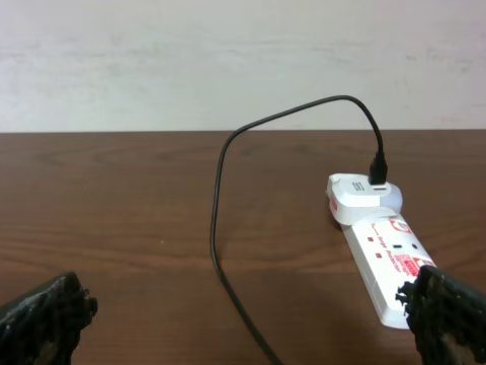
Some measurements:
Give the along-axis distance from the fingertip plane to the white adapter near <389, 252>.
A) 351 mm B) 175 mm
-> B
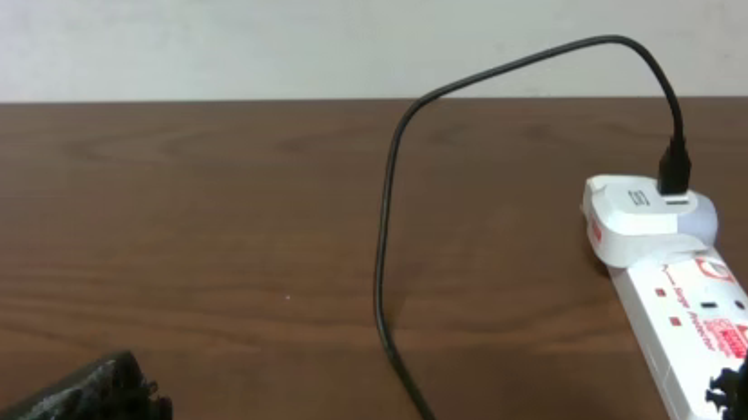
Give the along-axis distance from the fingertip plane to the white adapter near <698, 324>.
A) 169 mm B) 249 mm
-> A
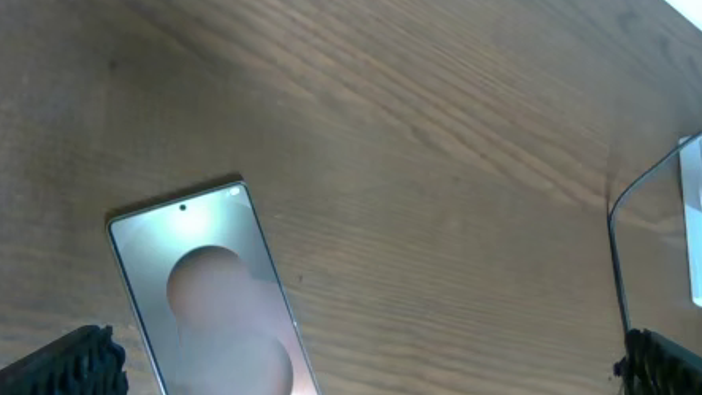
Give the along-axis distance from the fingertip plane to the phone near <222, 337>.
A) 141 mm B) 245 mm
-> A
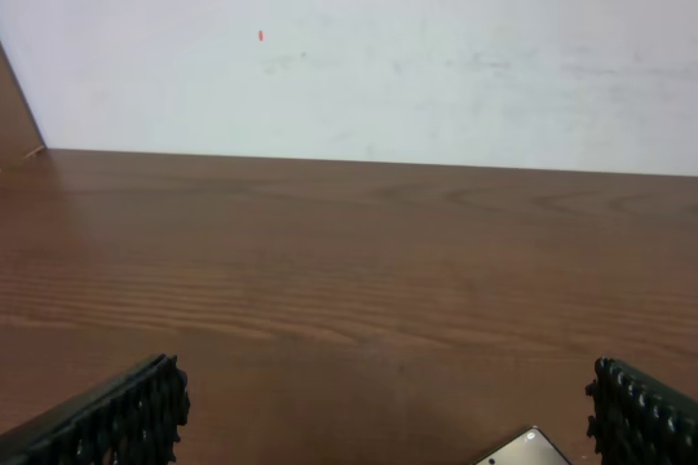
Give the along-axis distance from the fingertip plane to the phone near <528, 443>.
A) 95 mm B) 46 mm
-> A
